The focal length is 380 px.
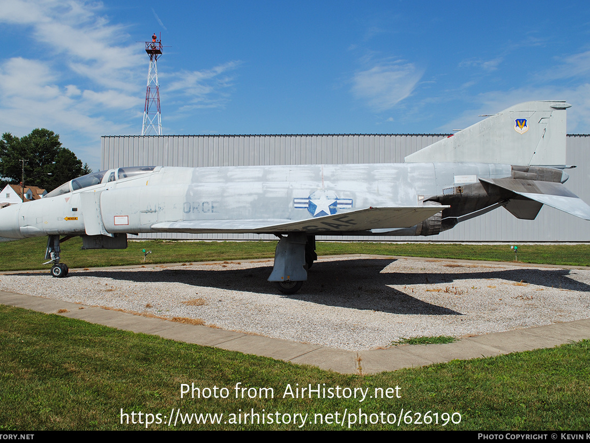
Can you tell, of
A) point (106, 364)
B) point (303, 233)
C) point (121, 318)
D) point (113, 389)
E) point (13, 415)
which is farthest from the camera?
point (303, 233)

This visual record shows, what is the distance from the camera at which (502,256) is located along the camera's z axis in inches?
669

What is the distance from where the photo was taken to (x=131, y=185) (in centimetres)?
1056

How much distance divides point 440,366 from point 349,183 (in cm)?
607

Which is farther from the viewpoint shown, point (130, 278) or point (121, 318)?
point (130, 278)

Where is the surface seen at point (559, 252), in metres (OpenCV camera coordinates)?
(13.13, 1.53, 19.14)

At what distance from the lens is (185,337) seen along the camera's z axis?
18.5 ft

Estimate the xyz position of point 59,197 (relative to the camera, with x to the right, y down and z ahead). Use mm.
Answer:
(-6770, -684, 10931)

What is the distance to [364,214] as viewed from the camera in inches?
288

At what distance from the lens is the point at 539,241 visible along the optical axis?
24964 mm

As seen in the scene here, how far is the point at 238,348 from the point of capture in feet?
16.9

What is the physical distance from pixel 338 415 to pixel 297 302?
5.23 meters

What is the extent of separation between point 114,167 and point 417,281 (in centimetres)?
2247

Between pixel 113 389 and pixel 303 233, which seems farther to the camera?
pixel 303 233

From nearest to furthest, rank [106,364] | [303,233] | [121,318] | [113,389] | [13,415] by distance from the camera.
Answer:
[13,415] → [113,389] → [106,364] → [121,318] → [303,233]

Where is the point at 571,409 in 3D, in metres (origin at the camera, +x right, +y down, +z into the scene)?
(2.29, 1.56, 3.20)

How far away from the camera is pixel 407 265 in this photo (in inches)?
552

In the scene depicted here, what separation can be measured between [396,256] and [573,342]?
11.6 m

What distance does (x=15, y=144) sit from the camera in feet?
246

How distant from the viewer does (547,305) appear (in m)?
8.06

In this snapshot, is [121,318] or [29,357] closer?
[29,357]

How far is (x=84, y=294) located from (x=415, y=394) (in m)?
8.10

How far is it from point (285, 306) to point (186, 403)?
184 inches
